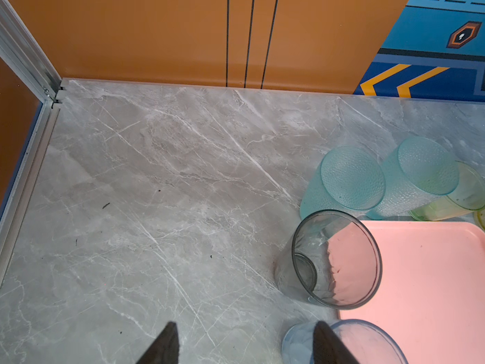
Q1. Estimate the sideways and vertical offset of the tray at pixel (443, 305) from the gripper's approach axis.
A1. right by 11.1 inches; down by 7.4 inches

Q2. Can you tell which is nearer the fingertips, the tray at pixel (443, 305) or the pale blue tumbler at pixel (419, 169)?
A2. pale blue tumbler

